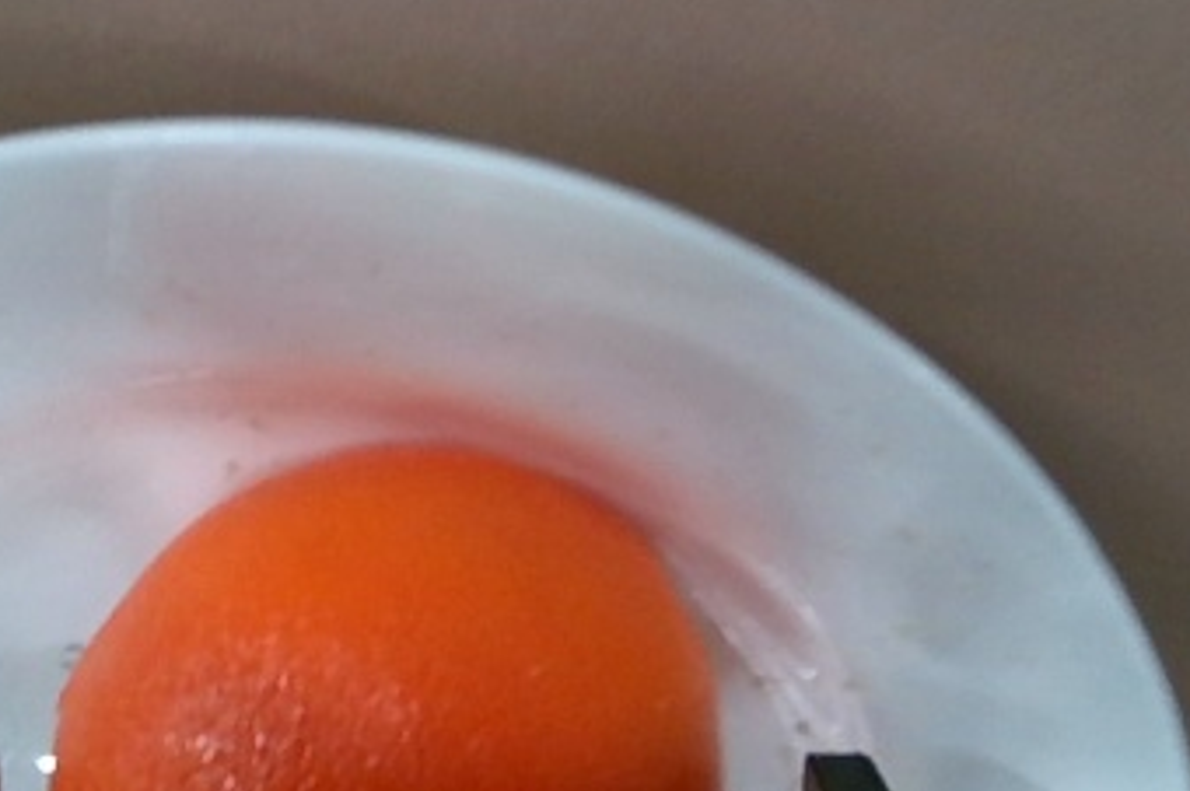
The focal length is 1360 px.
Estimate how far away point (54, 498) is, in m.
0.17
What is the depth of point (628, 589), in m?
0.15
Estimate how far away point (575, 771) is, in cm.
13.3
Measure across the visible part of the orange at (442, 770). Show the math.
Physical size ≈ 6.9 cm
Edges: (57, 770), (719, 770)
Apparent size = 719 - 57 = 662 px
